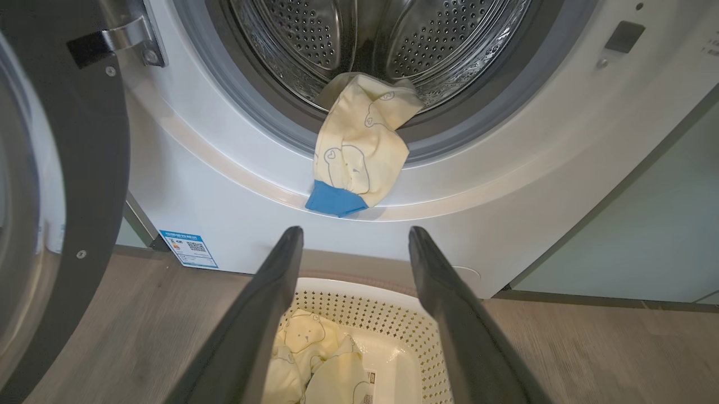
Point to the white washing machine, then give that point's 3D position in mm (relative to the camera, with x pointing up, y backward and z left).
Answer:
(236, 185), at (13, -333, 147)

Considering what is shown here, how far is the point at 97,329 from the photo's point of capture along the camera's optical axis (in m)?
0.456

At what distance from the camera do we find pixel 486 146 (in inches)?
11.46

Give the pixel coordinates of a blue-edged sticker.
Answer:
[188,250]

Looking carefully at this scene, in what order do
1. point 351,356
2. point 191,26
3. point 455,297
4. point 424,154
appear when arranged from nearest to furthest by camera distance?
point 455,297
point 191,26
point 424,154
point 351,356

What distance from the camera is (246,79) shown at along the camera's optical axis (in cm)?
25.6

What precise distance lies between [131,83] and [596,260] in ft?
2.071

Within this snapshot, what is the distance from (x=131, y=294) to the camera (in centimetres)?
50.5

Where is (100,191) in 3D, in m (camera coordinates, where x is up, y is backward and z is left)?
(0.005, -0.221, 0.215)

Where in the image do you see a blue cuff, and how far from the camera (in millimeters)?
[335,199], 326 millimeters

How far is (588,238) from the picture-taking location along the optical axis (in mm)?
367

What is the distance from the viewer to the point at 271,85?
312 mm

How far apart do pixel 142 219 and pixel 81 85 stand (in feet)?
0.938

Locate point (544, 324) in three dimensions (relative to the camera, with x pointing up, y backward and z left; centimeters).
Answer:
(-25.8, -54.1, -37.4)

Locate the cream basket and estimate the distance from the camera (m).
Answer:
(415,342), 0.458 m

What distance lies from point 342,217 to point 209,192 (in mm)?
173

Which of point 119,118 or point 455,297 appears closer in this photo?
point 455,297

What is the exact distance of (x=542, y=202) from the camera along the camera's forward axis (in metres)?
0.320

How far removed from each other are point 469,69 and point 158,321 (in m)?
0.628

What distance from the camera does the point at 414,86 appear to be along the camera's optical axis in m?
0.331

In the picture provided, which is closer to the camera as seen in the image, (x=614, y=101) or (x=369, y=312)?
(x=614, y=101)
